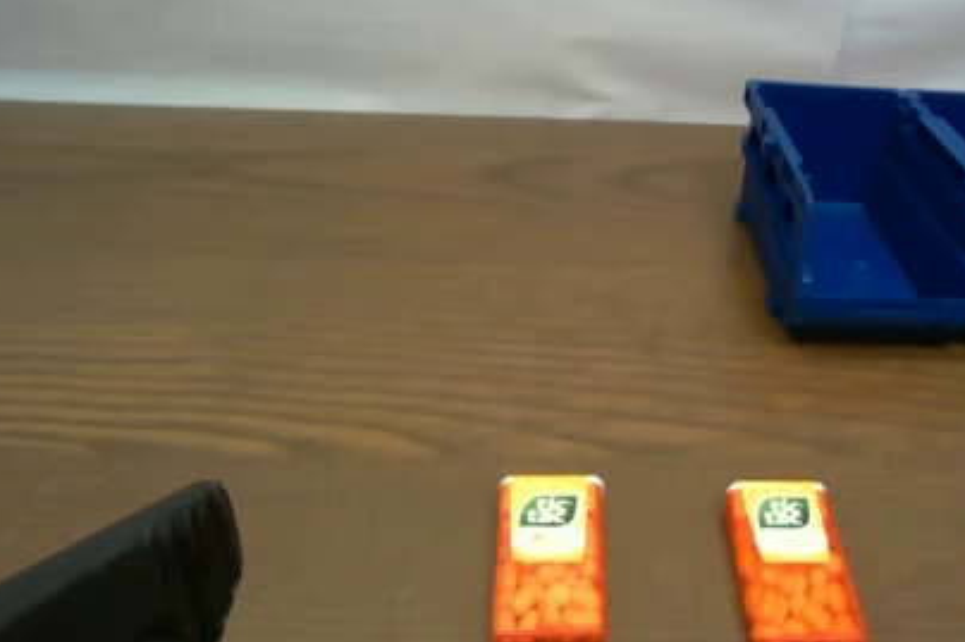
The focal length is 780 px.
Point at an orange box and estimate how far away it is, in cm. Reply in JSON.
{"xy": [550, 569], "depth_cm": 26.6}
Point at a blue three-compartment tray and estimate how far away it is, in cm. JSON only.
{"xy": [959, 213], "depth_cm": 39.1}
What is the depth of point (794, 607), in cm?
25.9
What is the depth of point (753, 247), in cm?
47.0
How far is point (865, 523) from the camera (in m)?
0.300
